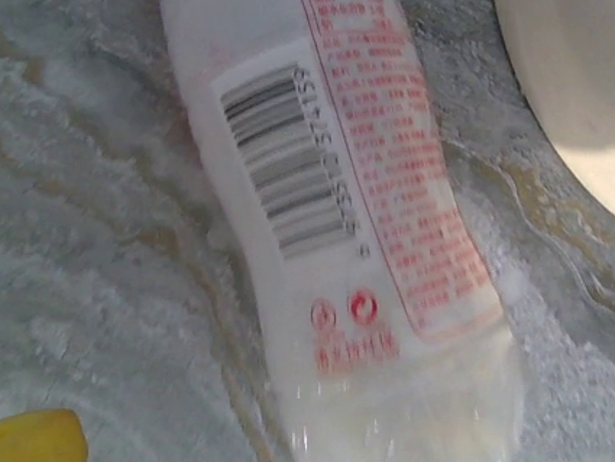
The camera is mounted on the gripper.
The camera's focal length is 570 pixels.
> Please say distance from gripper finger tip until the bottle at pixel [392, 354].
About 0.7 inches.
